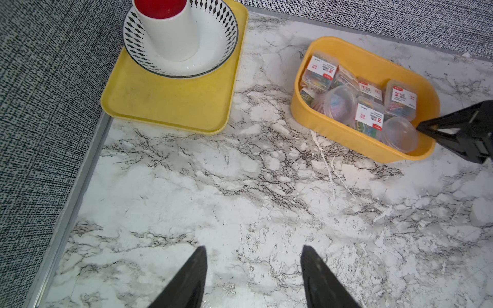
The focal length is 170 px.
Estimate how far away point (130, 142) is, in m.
0.29
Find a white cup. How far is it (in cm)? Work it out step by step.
Position in the image: (173, 32)
Edges: (147, 33), (193, 19)
Size in the image = √((193 - 147)² + (33 - 19)²) = 48 px
Physical size ≈ 7.6 cm
Distance = focal length · physical size / size in the image = 170 · 7.6 / 48 = 26.9 cm
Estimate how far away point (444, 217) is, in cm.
31.0
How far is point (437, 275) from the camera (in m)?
0.28
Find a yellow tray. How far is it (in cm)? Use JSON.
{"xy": [189, 105], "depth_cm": 31.2}
